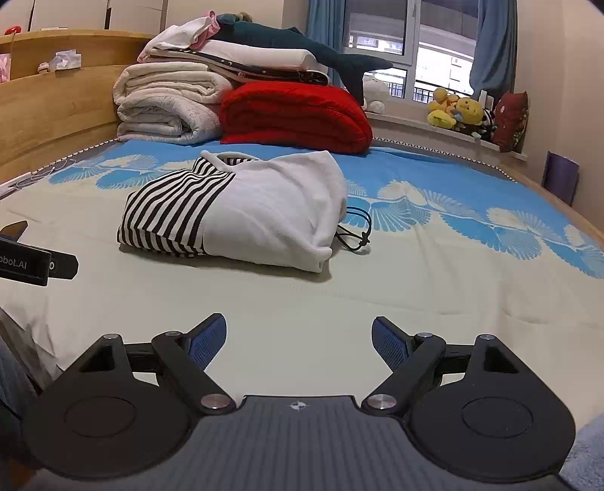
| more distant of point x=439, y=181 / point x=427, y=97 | Point x=427, y=97. |
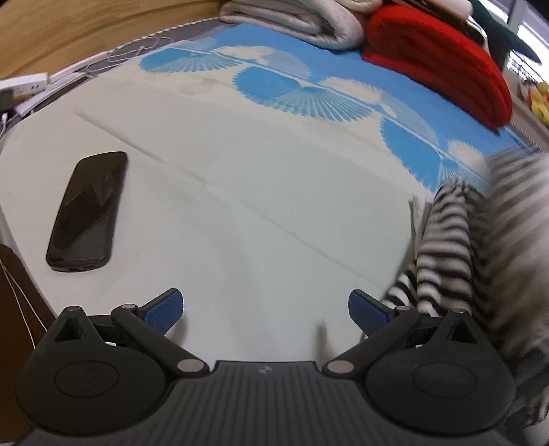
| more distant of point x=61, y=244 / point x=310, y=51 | Point x=310, y=51. |
